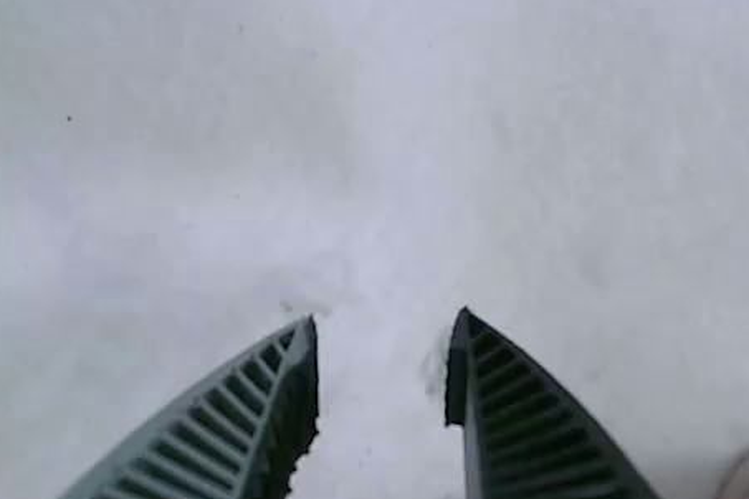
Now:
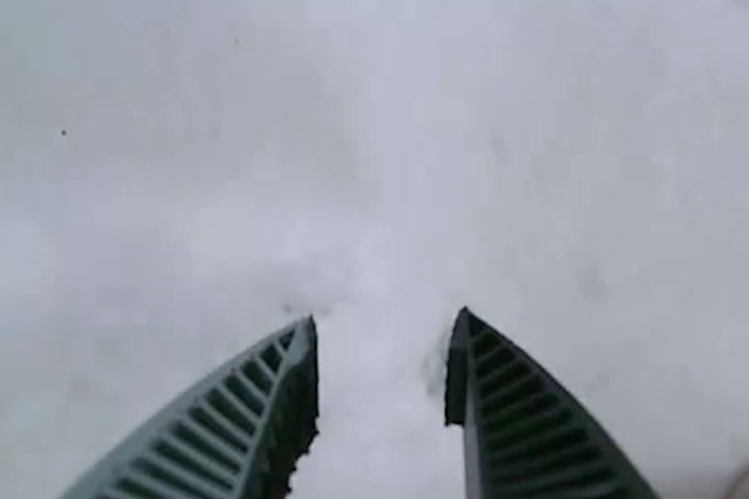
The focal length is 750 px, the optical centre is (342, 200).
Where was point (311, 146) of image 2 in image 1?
[311, 140]
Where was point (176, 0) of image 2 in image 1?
out of view
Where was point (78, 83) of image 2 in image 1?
[79, 80]
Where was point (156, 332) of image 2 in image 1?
[160, 325]
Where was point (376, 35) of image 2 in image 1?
[374, 29]
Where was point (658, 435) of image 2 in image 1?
[657, 421]
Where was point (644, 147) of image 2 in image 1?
[642, 138]
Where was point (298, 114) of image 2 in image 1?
[297, 109]
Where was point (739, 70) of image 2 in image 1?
[739, 60]
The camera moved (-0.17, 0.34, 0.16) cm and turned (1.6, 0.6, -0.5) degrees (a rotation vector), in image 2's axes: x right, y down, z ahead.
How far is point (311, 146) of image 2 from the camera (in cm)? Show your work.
Match in image 1: (311, 140)
Lens distortion: small
Corrected for the turn = (311, 140) rotated by (-1.6, -0.6, 0.5) degrees = (304, 161)
Parallax in y = 161 - 146 = 15 px
Pixels from centre = 161 - 200 = -39 px
Depth = (focal length * move down - pixels from centre * move ahead) / parallax = (750 * 0.34 - (-39) * 0.16) / 15 = (255 - (-6.24)) / 15 = 261.24 / 15 = 17.4 cm
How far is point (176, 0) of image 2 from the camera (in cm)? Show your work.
Match in image 1: out of view, so can't triangulate
Depth by eye: about 15.9 cm
